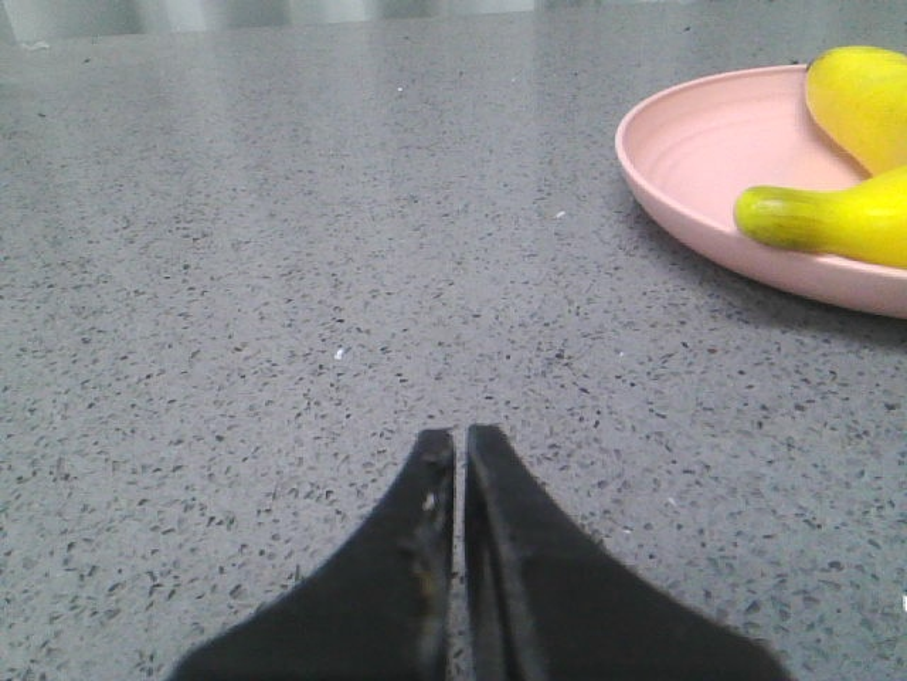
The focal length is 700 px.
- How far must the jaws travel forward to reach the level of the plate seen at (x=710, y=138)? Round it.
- 9 in
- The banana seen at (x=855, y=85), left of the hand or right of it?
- Right
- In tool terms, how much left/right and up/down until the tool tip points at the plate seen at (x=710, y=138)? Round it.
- Right 5 in / up 1 in
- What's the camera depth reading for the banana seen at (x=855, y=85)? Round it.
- 11 in
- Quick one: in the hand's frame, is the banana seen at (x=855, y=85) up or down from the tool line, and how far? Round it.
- Up 2 in
